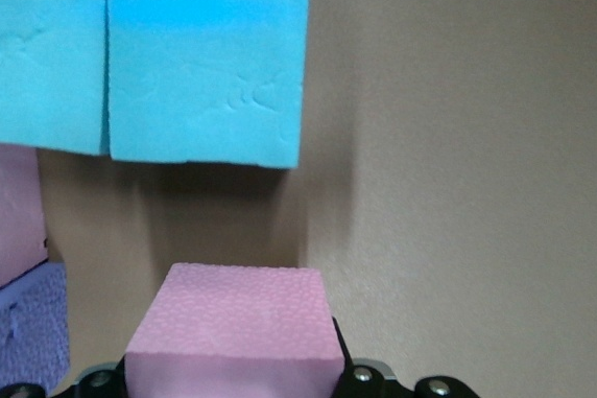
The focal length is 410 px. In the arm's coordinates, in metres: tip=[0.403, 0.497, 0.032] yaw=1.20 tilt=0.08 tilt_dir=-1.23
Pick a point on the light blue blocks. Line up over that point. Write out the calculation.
Light blue blocks: at (203, 64)
Spot straight below the gripper: (241, 333)
Gap right in the image ~ -0.007 m
Gap up in the image ~ 0.104 m
Image right, in the arm's axes = (cos(yaw), sin(yaw)) = (cos(1.20), sin(1.20)) = (0.362, 0.932)
Image up, in the arm's axes = (-sin(yaw), cos(yaw)) = (-0.932, 0.362)
Move = gap right * image right + gap up * image up = -0.007 * (0.362, 0.932) + 0.104 * (-0.932, 0.362) = (-0.099, 0.031) m
Target = tip + move = (0.403, 0.497) + (-0.099, 0.031) = (0.304, 0.528) m
Length of the move = sqrt((-0.099)**2 + 0.031**2) = 0.104 m
Already lined up (within 0.02 m)? 0.104 >= 0.02, so no
